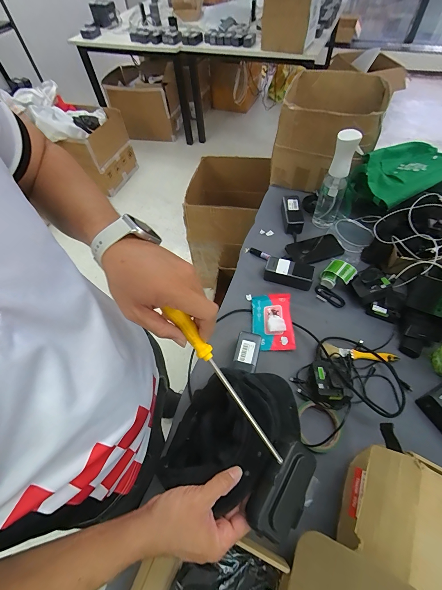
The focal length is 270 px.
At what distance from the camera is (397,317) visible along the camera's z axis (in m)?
0.655

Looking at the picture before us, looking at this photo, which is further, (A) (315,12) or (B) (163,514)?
(A) (315,12)

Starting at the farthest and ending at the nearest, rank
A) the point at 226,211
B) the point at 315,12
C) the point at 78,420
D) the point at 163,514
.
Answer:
the point at 315,12
the point at 226,211
the point at 163,514
the point at 78,420

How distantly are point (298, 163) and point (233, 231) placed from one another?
41.7cm

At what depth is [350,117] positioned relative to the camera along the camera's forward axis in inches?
27.73

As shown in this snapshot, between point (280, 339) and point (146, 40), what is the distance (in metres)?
2.519

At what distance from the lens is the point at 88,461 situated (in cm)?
29.6

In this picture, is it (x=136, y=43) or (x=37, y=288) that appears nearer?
(x=37, y=288)

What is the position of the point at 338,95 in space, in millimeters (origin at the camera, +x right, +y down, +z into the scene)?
(348, -590, 795)

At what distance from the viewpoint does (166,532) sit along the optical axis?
29.5 cm

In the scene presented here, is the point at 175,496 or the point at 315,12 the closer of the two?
the point at 175,496

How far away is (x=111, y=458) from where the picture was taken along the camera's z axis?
0.334 metres

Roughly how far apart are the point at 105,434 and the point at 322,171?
899 millimetres

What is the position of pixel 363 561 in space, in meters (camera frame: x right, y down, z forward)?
(0.175, 0.326, 0.335)

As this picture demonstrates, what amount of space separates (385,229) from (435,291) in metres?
0.239

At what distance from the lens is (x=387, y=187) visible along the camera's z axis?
774 mm

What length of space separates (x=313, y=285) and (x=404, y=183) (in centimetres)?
38.0

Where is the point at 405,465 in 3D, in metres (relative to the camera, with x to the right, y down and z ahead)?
(0.261, 0.240, 0.384)

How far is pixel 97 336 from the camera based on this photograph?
28.8 centimetres

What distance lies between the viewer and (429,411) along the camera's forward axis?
0.549 m

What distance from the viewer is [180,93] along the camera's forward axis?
2251 millimetres

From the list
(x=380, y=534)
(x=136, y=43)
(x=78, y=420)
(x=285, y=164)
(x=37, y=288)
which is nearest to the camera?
(x=37, y=288)

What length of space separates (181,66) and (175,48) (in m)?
0.131
